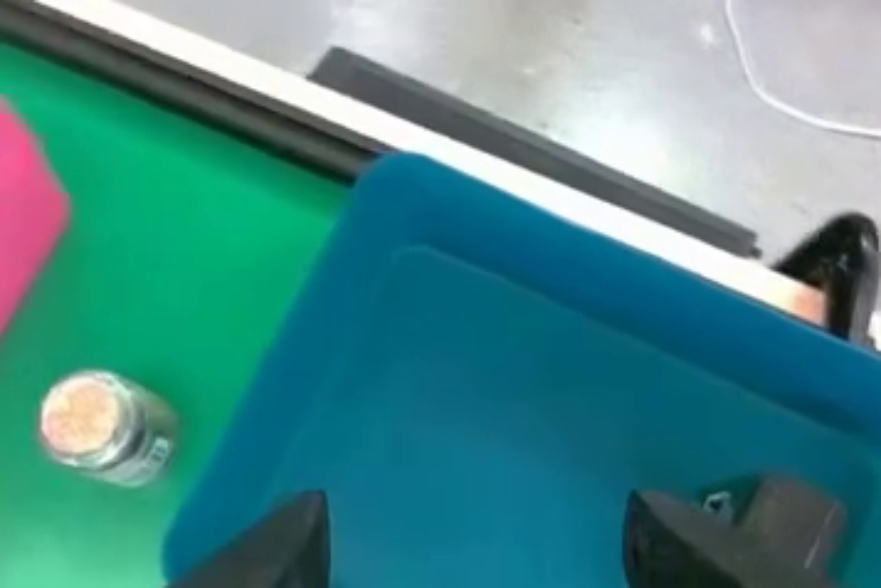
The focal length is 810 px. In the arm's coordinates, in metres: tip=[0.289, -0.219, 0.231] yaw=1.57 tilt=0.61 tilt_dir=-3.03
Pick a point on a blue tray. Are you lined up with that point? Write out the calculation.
Blue tray: at (499, 450)
Where the gripper would land if lowered vertically: (492, 578)
Gap right in the image: about 0.004 m
Gap up in the image: about 0.054 m
Image right, in the arm's axes = (cos(yaw), sin(yaw)) = (cos(1.57), sin(1.57)) = (0.001, 1.000)
Image up, in the arm's axes = (-sin(yaw), cos(yaw)) = (-1.000, 0.001)
Move = gap right * image right + gap up * image up = 0.004 * (0.001, 1.000) + 0.054 * (-1.000, 0.001) = (-0.054, 0.004) m
Target = tip + move = (0.289, -0.219) + (-0.054, 0.004) = (0.235, -0.215) m
Distance to move = sqrt((-0.054)^2 + 0.004^2) = 0.054 m
Lined up (within 0.02 m)? 0.054 >= 0.02, so no
